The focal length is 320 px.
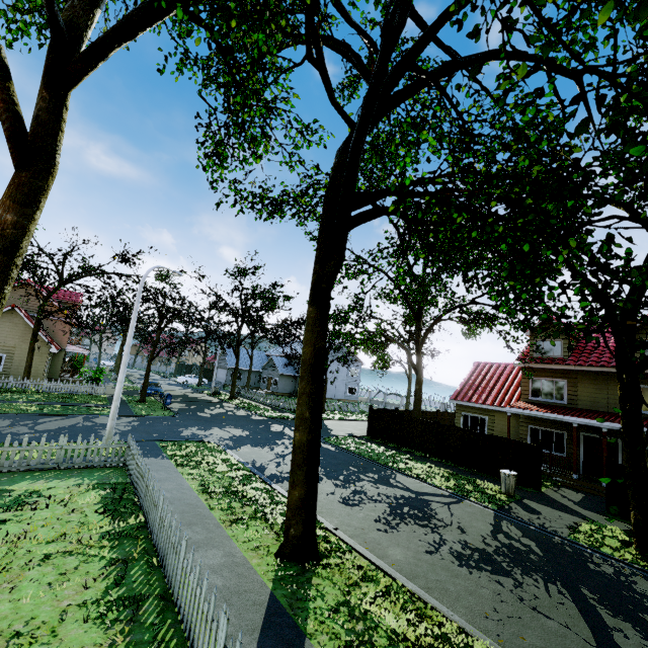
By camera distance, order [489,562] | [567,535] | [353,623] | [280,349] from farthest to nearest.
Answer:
1. [280,349]
2. [567,535]
3. [489,562]
4. [353,623]

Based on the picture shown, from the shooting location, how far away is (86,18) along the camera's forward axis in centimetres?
1041

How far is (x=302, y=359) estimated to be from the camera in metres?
8.43

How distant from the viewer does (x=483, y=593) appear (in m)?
7.14

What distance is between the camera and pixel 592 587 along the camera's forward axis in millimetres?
7906

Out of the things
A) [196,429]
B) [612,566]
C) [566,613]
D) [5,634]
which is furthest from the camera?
[196,429]

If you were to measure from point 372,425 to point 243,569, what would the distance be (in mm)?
18308

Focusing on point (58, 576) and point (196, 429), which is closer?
point (58, 576)

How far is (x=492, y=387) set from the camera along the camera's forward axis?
953 inches

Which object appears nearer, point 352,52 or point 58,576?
point 58,576

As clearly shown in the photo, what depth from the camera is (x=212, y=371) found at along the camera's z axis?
58.9 m

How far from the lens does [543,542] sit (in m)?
10.1

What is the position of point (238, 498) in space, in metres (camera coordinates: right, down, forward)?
(-2.74, 5.60, 10.39)

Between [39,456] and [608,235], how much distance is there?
15.6 meters

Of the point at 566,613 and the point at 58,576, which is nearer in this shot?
the point at 58,576

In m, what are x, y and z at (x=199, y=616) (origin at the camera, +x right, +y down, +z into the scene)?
(-1.80, 4.23, 4.69)

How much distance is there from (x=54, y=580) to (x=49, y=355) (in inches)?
1191

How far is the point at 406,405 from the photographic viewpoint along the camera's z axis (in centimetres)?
4150

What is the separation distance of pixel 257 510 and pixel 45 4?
51.5 feet

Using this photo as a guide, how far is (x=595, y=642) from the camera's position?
6.09 m

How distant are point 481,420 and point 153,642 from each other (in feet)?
77.4

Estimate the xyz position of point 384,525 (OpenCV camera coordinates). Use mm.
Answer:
(1838, 6161, 9883)

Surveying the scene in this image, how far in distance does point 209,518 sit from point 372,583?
178 inches
